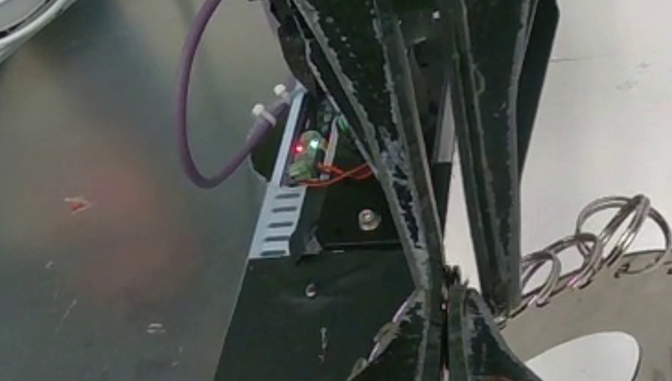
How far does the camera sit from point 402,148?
0.15 metres

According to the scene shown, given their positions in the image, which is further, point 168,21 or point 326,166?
point 168,21

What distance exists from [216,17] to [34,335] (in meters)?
0.30

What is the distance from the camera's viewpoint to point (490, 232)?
0.503ft

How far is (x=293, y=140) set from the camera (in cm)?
56.4

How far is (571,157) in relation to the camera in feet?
1.56

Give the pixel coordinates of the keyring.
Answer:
[656, 308]

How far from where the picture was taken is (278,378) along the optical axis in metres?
0.45

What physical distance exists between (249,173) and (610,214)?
0.815 feet

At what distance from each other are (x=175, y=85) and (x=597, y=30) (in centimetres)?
32.6

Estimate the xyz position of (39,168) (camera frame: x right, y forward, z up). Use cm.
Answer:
(-22.0, 64.1, 1.6)

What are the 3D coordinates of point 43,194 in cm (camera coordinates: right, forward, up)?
(-21.1, 62.1, -0.3)

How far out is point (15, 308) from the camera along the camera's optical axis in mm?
557

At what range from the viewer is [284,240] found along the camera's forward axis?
0.51 m

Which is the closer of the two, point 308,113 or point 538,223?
point 538,223

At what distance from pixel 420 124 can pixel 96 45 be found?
0.62m

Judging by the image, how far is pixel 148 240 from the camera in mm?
554

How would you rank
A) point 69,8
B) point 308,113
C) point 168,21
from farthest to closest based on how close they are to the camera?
point 69,8 > point 168,21 > point 308,113
